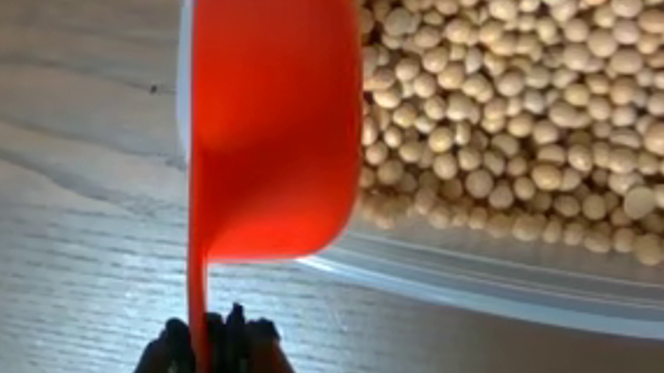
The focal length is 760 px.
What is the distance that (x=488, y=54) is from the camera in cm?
20.3

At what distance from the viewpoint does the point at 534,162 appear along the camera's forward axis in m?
0.21

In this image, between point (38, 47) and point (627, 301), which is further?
point (38, 47)

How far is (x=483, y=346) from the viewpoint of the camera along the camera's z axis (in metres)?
0.28

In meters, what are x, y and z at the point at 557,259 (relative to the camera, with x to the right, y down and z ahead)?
(0.055, 0.018, 0.203)

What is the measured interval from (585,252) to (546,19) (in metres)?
0.06

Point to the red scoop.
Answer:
(271,108)

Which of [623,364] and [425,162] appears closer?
[425,162]

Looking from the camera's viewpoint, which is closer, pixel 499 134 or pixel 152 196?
pixel 499 134

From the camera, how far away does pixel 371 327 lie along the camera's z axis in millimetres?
276

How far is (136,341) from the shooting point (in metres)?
0.29

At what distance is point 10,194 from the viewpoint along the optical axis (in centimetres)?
27.1

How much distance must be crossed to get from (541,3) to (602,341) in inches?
4.84

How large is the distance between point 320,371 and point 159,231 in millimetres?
77

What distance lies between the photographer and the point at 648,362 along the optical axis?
0.27 m

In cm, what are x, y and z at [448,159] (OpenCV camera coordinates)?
(2.9, -0.7, 20.6)

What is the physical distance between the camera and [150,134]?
0.854 ft

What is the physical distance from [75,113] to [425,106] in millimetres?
128
